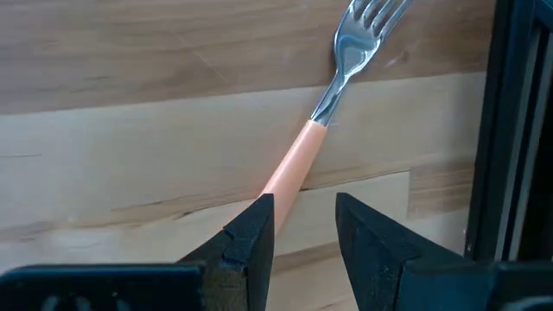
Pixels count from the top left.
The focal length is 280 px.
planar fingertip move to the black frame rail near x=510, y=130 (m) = 0.129 to the right, 0.012 up
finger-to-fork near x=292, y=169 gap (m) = 0.041
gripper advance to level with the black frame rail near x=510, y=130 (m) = 0.068
